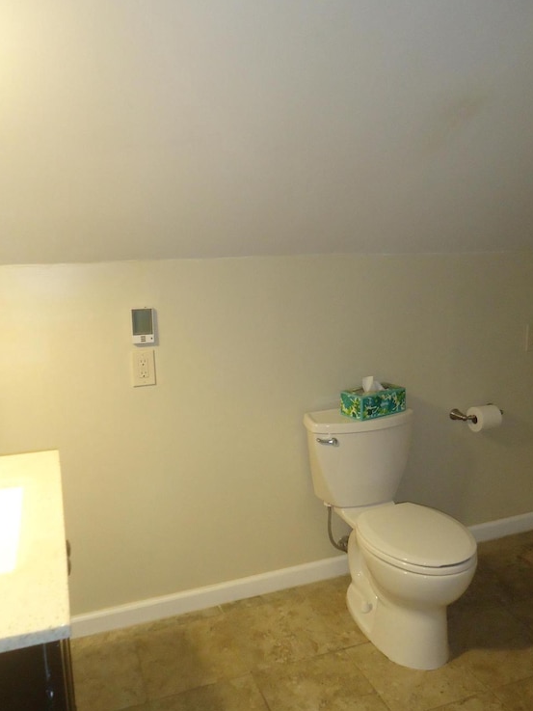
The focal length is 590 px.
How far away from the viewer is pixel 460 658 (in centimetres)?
207

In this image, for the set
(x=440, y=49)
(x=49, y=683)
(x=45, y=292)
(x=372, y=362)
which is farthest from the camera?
(x=372, y=362)

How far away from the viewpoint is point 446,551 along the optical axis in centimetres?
192

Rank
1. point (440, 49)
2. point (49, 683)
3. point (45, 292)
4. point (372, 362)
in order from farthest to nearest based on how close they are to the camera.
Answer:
1. point (372, 362)
2. point (45, 292)
3. point (440, 49)
4. point (49, 683)

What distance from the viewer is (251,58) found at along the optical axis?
1.41 metres

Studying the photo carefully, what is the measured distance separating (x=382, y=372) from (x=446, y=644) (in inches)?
41.0

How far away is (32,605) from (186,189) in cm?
123

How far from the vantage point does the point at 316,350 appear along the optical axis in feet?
7.73

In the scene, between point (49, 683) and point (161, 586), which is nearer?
point (49, 683)

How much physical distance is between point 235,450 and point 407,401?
0.79m

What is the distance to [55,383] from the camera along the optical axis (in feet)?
6.63

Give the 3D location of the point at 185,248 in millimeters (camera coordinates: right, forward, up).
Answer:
(-281, 2060, 371)

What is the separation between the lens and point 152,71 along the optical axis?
139cm

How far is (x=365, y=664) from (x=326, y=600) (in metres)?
0.37

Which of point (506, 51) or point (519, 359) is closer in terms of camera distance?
point (506, 51)

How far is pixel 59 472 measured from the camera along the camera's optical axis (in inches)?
62.5

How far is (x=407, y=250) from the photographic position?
240 centimetres

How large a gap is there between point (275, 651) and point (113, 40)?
1.97 metres

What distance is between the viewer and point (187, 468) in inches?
88.8

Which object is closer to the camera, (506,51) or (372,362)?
(506,51)

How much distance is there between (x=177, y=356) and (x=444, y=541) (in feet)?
3.69

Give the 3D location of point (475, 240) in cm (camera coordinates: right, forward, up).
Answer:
(87, 247, 48)

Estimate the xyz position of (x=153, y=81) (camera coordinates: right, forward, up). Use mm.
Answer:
(-268, 1418, 651)
